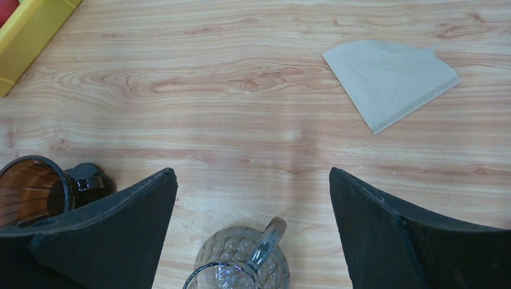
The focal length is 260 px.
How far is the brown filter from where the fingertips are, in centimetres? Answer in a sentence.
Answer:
I'd put it at 32.7 cm.
